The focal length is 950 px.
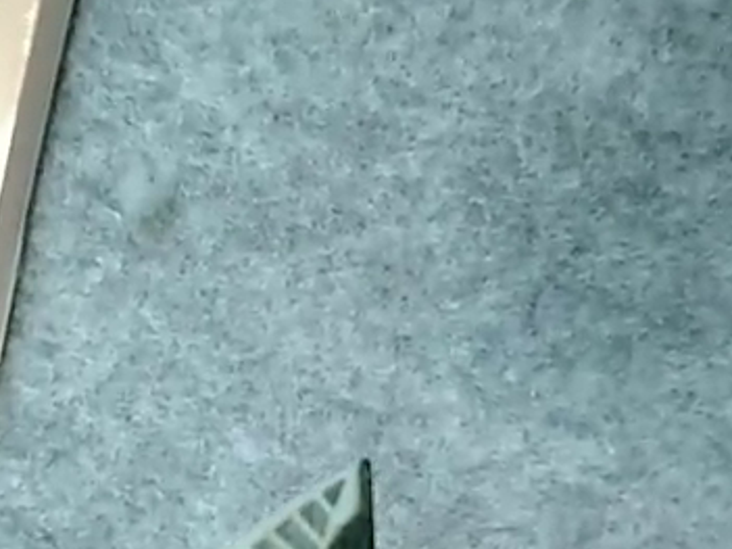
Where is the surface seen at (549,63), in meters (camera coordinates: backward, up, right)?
(-0.145, 0.032, 0.028)

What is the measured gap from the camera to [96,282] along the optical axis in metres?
0.17

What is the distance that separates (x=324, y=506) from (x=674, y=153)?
7.8 centimetres

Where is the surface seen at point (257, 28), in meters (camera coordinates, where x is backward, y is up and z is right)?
(-0.153, 0.038, -0.016)

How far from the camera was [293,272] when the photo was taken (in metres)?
0.16

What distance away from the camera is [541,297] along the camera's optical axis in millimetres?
155

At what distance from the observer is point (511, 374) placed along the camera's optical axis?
0.16m

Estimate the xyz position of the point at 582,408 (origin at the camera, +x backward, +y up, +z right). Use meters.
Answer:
(-0.159, -0.023, 0.037)

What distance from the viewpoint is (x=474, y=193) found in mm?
153

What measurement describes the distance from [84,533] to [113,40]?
92 millimetres

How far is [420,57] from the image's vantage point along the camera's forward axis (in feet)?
0.49

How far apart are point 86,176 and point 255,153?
0.096 feet

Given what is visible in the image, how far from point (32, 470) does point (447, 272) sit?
0.09 m

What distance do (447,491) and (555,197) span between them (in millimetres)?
57

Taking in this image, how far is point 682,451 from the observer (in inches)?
6.22

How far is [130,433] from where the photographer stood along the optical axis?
17.8 cm

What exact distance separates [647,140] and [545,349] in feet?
0.12

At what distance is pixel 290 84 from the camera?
0.15 metres
